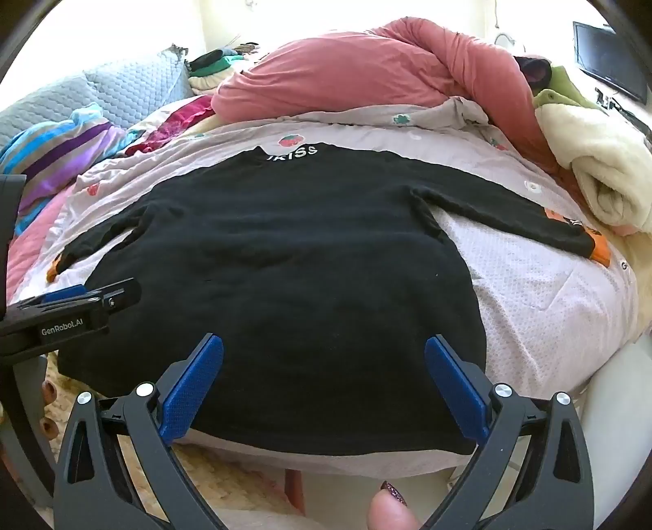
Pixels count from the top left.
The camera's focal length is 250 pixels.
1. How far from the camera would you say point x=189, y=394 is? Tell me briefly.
About 72 mm.
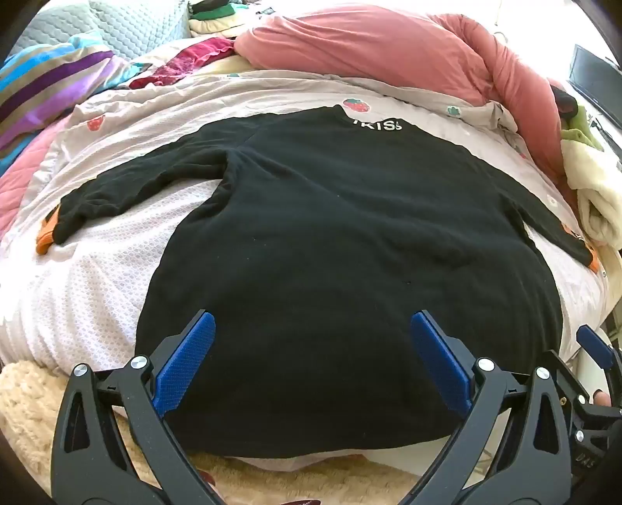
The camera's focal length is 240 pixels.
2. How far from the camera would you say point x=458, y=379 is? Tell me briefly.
About 63 mm.
